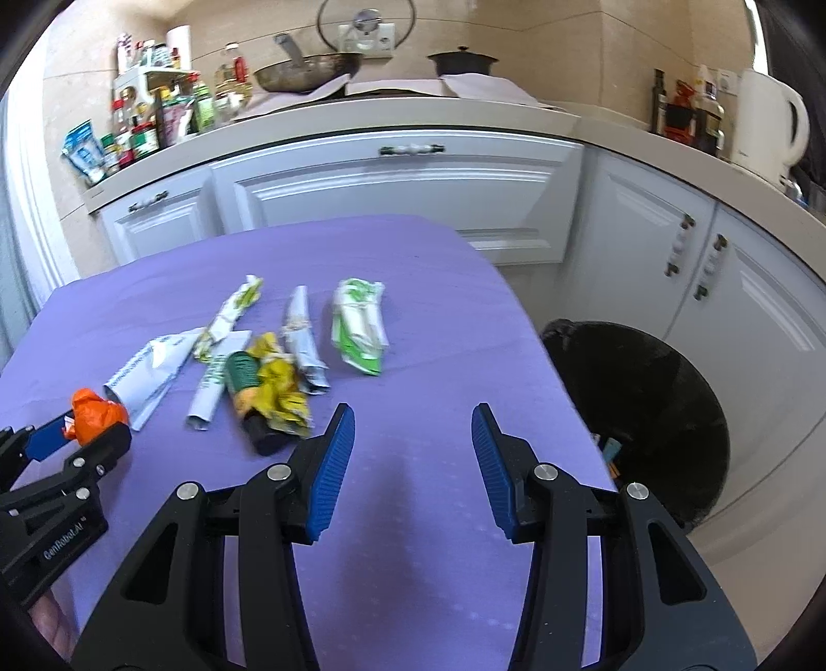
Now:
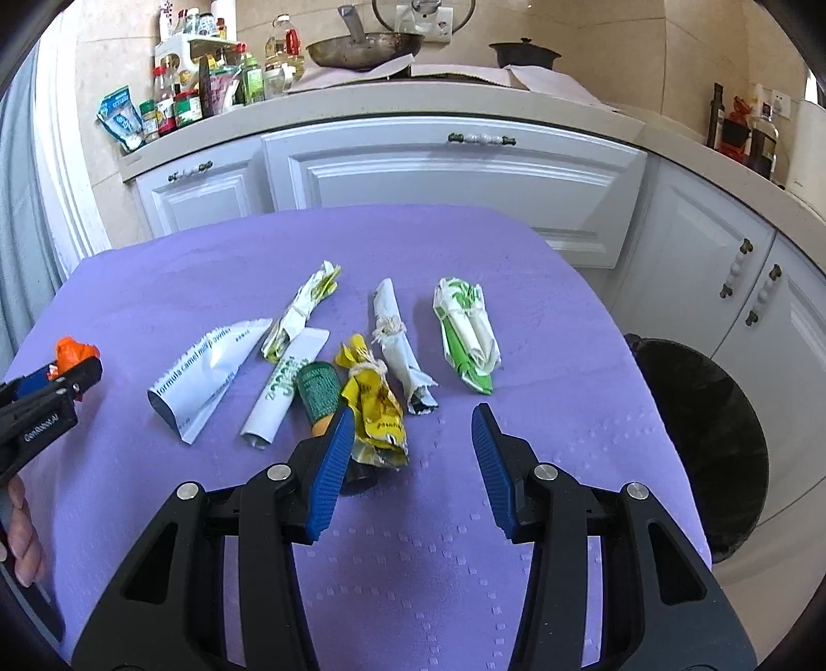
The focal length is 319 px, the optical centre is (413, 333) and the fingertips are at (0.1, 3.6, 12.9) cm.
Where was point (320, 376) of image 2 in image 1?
[241, 368]
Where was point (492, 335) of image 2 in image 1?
[377, 322]
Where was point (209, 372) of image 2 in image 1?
[153, 371]
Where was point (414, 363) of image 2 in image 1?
[311, 351]
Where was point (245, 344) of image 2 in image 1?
[182, 349]
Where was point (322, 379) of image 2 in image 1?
[243, 369]
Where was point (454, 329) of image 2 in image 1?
[343, 320]
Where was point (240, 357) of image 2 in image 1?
[179, 360]
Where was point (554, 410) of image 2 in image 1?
[439, 386]
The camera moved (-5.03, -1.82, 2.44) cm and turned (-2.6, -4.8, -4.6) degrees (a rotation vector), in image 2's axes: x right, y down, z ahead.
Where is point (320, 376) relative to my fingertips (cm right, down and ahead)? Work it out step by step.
Match in image 1: (241, 368)
Lens distortion: too large to triangulate
Estimated depth ≈ 15.9 cm
Right of the camera ≈ -4.8 cm
Down from the camera ≈ 2.2 cm
From the fingertips = (right, down, depth) − fingertips = (-4.8, 2.2, 15.9) − (0.1, 3.6, 12.9) = (-4.9, -1.4, 3.0) cm
If I closed now, would that point be between the fingertips? no
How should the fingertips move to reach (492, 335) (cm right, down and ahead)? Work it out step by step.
Match in image 1: (377, 322)
Lens distortion: small
With the camera's turn undone = (377, 322) rotated by (2.6, 4.8, 4.6) degrees = (405, 306)
Parallax in x = 405 − 492 = -87 px
Pixels from centre = 405 − 413 = -8 px
Depth = (focal length × move right − pixels from centre × move ahead) / parallax = (319 × (-5.03) − (-8) × 2.44) / (-87) = (-1604.57 − (-19.52)) / (-87) = -1585.05 / (-87) = 18.2 cm
Right of the camera = (x − centre x) × depth / focal length = (492 − 413) × 18.2 / 319 = 4.5 cm
Down from the camera = (y − centre y) × depth / focal length = (335 − 333) × 18.2 / 319 = 0.1 cm
From the fingertips = (right, down, depth) − fingertips = (4.5, 0.1, 18.2) − (0.1, 3.6, 12.9) = (4.4, -3.5, 5.3) cm
If I closed now, would that point be between the fingertips? no
